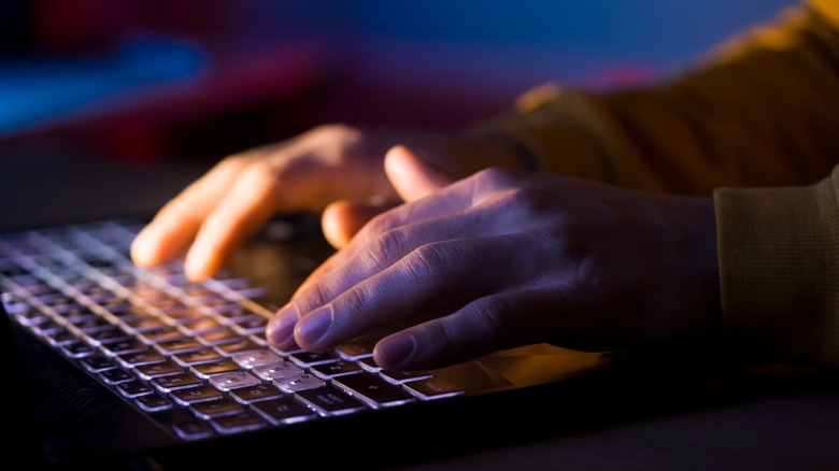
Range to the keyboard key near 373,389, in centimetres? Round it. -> It's roughly 42 cm from the lens.
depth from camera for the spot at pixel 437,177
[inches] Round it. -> It's 21 in away.
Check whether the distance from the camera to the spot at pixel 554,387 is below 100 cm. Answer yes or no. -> Yes.
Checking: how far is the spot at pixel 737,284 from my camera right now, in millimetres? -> Looks like 447 mm.
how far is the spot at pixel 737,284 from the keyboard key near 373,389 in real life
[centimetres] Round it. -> ~11 cm
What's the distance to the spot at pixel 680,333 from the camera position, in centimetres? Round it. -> The spot at pixel 680,333 sits about 45 cm away.
